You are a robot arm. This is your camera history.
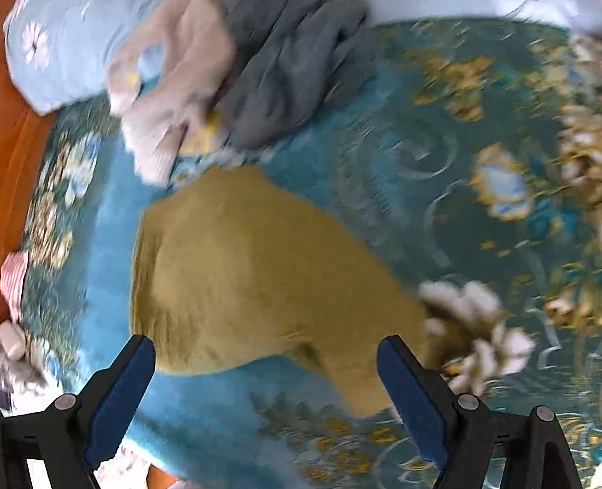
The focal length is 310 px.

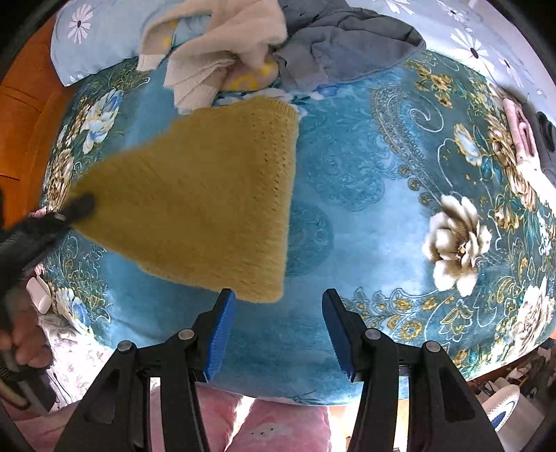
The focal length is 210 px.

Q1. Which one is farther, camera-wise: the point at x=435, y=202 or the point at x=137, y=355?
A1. point at x=435, y=202

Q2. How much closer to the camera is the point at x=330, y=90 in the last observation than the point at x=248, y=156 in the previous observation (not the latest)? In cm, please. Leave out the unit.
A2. 12.6

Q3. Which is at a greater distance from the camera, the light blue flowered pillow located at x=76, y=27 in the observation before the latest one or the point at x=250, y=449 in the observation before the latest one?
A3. light blue flowered pillow located at x=76, y=27 in the observation before the latest one

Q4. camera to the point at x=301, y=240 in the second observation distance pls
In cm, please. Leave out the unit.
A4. 27.7

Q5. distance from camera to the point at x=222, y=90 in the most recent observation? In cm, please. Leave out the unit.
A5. 30.4

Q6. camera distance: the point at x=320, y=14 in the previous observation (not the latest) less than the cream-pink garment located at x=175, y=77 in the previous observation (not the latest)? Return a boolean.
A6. True

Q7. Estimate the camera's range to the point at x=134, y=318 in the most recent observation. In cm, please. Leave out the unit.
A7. 30.9

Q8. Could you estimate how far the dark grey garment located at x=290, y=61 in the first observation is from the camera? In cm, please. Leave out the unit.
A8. 34.1

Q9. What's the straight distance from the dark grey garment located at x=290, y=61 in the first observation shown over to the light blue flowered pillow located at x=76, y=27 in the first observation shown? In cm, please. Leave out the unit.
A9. 64.5

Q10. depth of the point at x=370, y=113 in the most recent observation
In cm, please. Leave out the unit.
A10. 27.2

